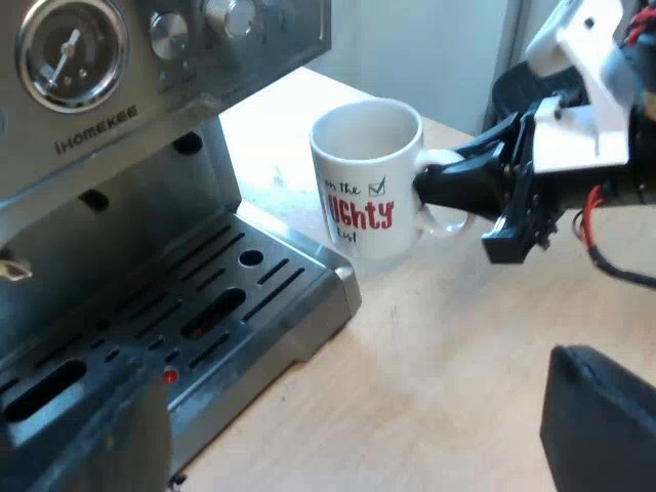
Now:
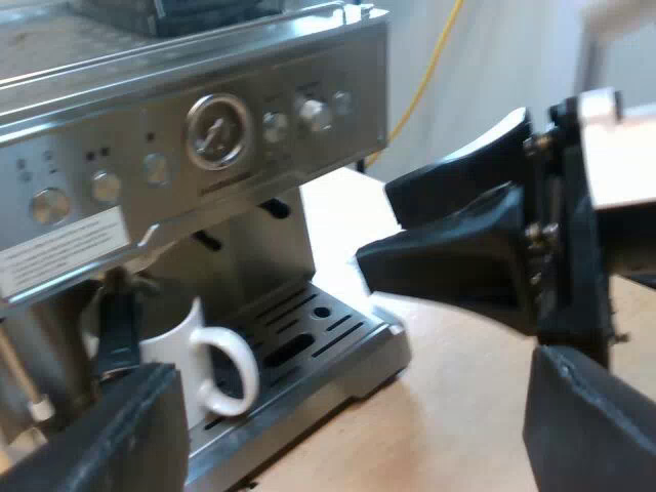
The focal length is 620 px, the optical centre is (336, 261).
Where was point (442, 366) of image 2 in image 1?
[394, 307]
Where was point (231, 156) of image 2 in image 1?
[101, 87]
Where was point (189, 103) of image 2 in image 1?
[22, 6]
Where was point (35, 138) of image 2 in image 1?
out of view
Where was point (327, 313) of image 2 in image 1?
[259, 257]
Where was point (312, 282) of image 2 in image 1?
[237, 215]
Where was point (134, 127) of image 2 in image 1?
out of view
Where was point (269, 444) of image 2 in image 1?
[197, 436]
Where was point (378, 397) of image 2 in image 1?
[324, 352]
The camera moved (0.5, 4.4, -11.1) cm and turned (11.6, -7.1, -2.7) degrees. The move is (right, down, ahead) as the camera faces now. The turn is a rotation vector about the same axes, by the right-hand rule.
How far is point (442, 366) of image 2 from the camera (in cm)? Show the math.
Same point in image 1: (394, 307)
Lens distortion: small
Corrected for the turn = (394, 307) rotated by (-11.6, 7.1, 2.7) degrees = (471, 444)
Disparity in y = 444 - 366 = 78 px
Pixels from centre = 444 - 261 = 183 px
Depth = (focal length * move down - pixels from centre * move ahead) / disparity = (620 * 4.4 - 183 * (-11.1)) / 78 = (2728 - (-2031.3)) / 78 = 4759.3 / 78 = 61.0 cm
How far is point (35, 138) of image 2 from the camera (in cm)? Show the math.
Same point in image 1: out of view, so can't triangulate
Depth: about 29.3 cm
